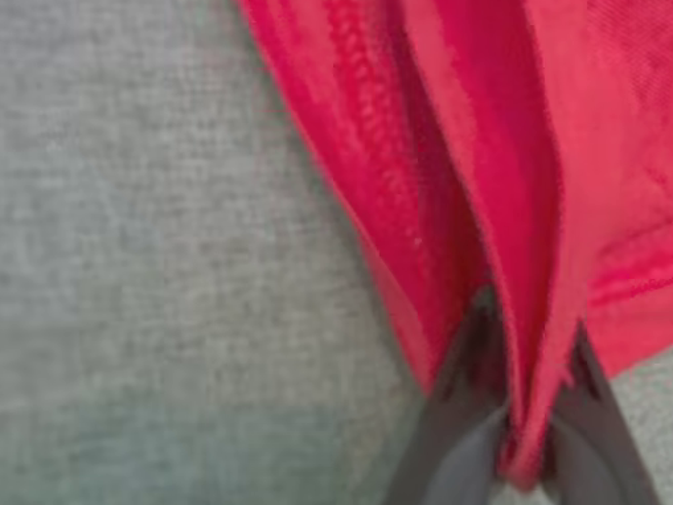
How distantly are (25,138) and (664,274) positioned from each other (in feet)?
0.34

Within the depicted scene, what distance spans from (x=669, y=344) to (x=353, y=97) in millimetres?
73

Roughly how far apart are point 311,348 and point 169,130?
3.5 cm

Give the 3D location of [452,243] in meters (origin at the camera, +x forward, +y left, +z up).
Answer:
(0.103, -0.019, 0.002)

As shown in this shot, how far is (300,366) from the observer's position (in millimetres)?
94

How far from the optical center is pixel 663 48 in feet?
0.39

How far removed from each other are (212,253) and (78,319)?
0.02 m

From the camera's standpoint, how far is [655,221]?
11.4cm

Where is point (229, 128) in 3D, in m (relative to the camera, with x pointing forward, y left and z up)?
(0.098, 0.014, 0.018)

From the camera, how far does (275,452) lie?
91 millimetres

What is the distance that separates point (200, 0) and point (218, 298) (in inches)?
1.71

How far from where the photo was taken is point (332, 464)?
0.303 ft

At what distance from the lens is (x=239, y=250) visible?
95 millimetres

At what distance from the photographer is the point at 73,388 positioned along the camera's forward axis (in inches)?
3.46

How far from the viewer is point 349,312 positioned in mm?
96

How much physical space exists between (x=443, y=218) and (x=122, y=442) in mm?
54

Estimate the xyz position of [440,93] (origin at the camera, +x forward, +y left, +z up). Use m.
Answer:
(0.105, -0.017, 0.026)

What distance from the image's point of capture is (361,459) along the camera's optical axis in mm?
93
